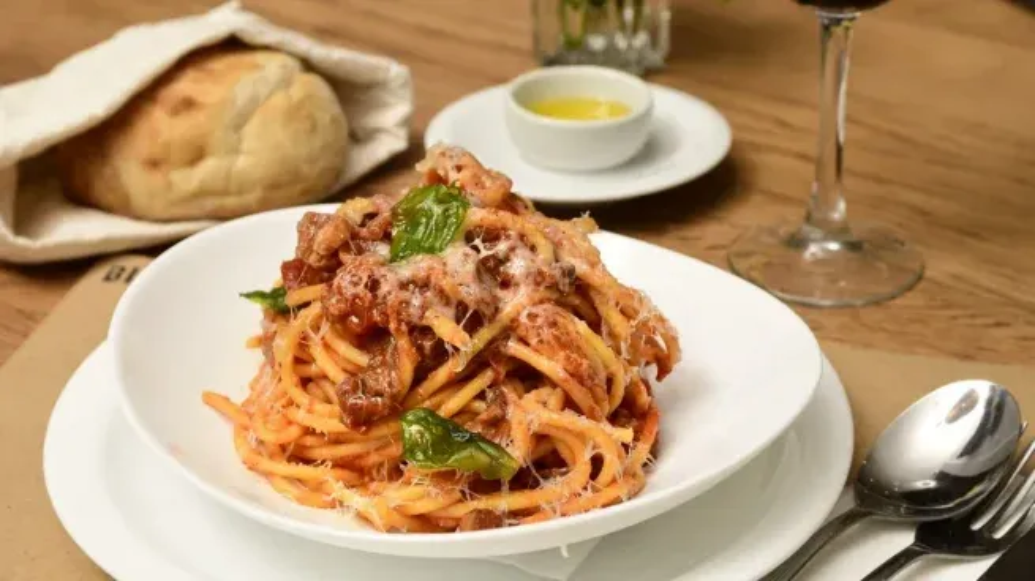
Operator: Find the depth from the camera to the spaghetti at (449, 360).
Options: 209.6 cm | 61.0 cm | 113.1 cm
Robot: 61.0 cm
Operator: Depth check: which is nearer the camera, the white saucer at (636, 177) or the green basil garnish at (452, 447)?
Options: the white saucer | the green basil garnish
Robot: the green basil garnish
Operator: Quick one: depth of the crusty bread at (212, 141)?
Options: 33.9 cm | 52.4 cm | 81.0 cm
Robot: 81.0 cm
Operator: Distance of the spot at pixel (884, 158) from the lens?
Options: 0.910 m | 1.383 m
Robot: 0.910 m
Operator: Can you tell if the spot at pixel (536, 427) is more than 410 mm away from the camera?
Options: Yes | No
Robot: Yes
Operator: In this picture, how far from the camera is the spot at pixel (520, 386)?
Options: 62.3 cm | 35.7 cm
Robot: 62.3 cm
